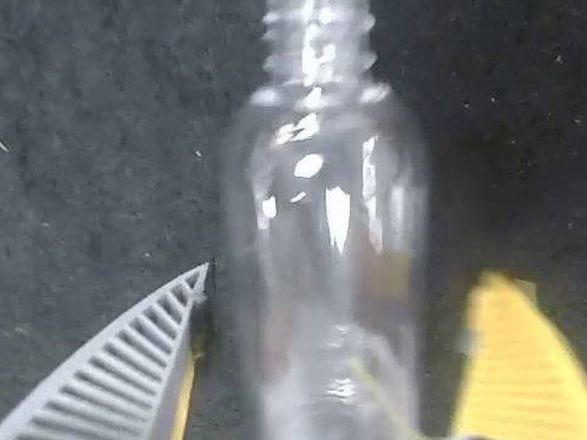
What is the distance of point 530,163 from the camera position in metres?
0.134

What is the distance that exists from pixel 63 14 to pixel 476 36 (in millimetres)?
87

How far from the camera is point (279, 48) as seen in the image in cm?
11.8

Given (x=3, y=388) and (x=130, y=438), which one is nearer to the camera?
(x=130, y=438)

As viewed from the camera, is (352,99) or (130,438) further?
(352,99)

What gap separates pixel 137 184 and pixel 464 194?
7.9 cm

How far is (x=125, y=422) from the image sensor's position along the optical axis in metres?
0.088

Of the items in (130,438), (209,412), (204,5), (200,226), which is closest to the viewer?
(130,438)

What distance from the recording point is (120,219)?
0.138 metres

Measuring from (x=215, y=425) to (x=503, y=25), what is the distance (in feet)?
0.435

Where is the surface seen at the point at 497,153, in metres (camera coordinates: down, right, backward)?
(-0.015, 0.048, -0.133)

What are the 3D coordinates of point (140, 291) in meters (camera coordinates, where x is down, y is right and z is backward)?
(0.019, -0.040, -0.147)

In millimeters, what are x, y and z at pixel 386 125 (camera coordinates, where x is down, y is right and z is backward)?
(-20, 20, -121)

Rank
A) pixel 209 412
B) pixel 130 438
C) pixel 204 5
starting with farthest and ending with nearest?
pixel 209 412, pixel 204 5, pixel 130 438

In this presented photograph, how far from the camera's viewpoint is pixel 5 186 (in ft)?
0.436

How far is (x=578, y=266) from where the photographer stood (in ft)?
0.483

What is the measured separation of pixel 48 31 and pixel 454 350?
5.06 inches

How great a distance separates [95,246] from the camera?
14.1 centimetres

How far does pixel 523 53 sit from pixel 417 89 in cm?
2.3

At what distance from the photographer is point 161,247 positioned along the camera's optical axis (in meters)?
0.141

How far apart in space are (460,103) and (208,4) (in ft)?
0.194

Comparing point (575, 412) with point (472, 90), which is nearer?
point (575, 412)

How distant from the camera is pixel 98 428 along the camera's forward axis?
0.086 metres
